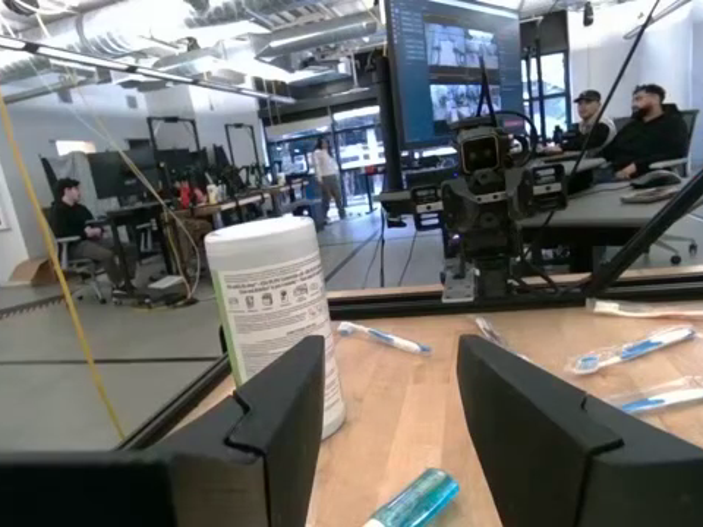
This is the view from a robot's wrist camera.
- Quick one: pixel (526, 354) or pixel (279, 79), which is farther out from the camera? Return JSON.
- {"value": "pixel (279, 79)"}
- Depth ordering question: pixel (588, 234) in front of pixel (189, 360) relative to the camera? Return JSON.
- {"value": true}
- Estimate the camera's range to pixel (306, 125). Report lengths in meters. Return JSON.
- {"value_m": 5.65}
